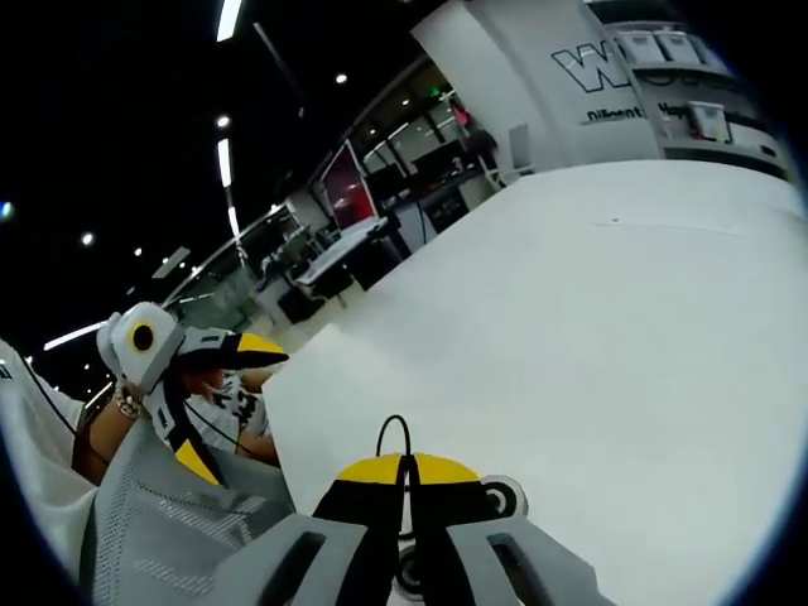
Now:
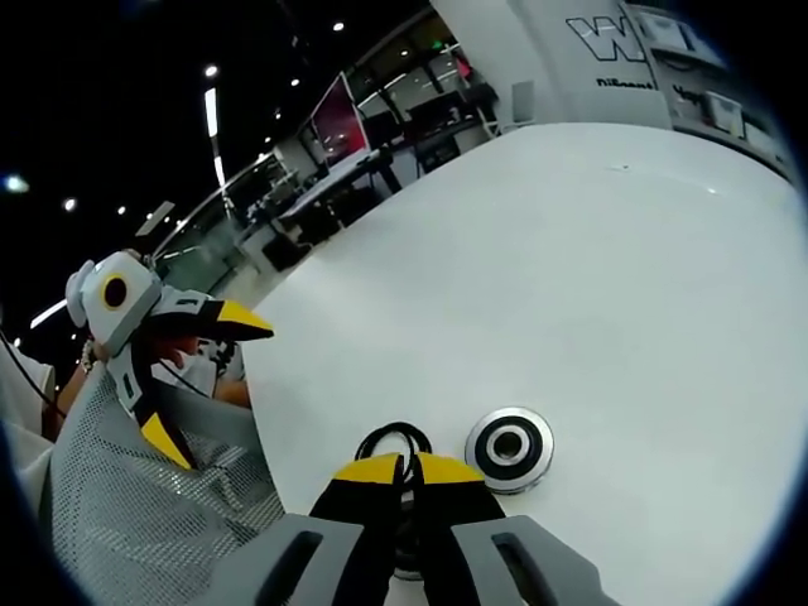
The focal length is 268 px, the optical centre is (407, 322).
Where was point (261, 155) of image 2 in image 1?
[274, 207]
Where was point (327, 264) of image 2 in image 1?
[342, 334]
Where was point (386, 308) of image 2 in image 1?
[396, 384]
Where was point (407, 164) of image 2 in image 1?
[414, 221]
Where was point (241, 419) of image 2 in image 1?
[270, 476]
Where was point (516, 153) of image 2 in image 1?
[514, 212]
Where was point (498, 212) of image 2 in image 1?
[493, 286]
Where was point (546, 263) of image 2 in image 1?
[531, 341]
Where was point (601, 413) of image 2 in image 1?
[563, 473]
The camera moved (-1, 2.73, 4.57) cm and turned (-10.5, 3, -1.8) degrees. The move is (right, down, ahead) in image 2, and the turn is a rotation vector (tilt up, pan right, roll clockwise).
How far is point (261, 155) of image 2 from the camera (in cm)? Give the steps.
In image 1: (274, 207)
Lens distortion: too large to triangulate
Estimated depth: about 364.0 cm
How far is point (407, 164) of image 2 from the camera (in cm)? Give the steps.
In image 1: (414, 221)
Lens distortion: too large to triangulate
Estimated depth: about 179.3 cm
